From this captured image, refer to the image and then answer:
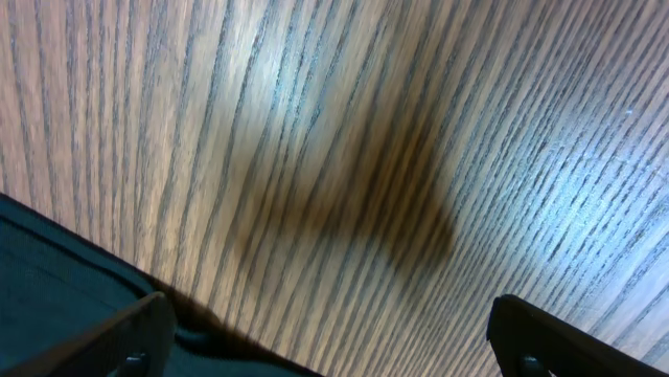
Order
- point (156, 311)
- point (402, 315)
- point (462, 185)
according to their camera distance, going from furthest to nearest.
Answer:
point (402, 315) > point (462, 185) > point (156, 311)

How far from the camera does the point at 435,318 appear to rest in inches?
4.96

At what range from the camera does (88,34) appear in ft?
0.36

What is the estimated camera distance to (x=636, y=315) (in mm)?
113

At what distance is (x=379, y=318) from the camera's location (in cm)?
13.0

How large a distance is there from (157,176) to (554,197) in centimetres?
13.5

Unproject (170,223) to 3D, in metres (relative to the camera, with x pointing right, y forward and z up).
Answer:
(-0.062, 0.130, -0.014)

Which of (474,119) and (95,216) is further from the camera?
(95,216)

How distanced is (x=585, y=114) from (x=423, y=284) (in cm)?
7.3

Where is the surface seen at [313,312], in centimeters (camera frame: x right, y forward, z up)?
(-0.7, 13.4, -5.0)

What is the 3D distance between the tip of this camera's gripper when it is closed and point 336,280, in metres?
0.03

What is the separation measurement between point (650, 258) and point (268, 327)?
136 mm

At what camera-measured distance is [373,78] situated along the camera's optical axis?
0.10 meters

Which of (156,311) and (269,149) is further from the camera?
(269,149)

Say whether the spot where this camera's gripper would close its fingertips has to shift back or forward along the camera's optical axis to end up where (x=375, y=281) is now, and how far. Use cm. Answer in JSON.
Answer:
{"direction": "forward", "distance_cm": 3.0}

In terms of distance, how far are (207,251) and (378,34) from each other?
3.90 inches

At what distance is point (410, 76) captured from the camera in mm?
99

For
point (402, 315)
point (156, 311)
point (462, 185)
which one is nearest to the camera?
point (156, 311)

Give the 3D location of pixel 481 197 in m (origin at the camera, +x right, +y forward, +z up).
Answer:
(0.048, 0.108, -0.003)

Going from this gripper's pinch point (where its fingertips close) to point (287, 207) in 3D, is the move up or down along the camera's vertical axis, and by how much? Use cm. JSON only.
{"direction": "up", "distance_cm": 2.8}

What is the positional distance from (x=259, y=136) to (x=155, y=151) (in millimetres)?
40

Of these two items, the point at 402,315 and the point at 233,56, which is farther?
the point at 402,315

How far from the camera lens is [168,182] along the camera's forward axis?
124 mm

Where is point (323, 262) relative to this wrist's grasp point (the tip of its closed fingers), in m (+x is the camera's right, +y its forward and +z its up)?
(-0.003, 0.030, 0.007)

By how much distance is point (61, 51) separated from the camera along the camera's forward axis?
11.3 centimetres

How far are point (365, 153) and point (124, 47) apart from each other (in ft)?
0.28

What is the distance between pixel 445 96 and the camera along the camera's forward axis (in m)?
0.10
